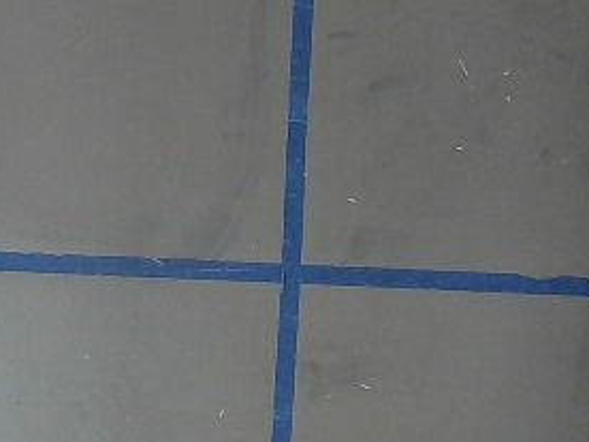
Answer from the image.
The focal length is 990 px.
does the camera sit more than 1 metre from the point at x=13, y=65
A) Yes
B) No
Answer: B
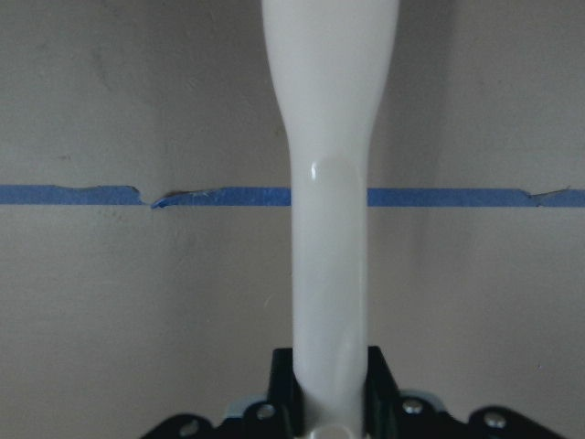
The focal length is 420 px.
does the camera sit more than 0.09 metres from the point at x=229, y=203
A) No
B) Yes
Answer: B
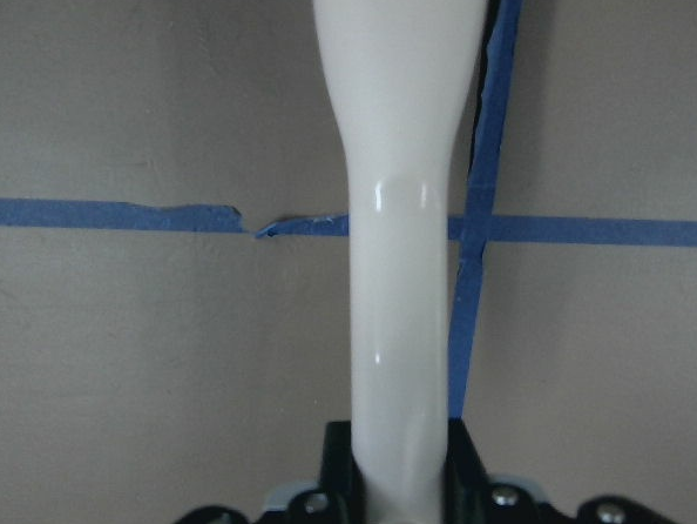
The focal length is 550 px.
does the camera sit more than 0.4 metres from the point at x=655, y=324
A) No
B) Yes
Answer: A
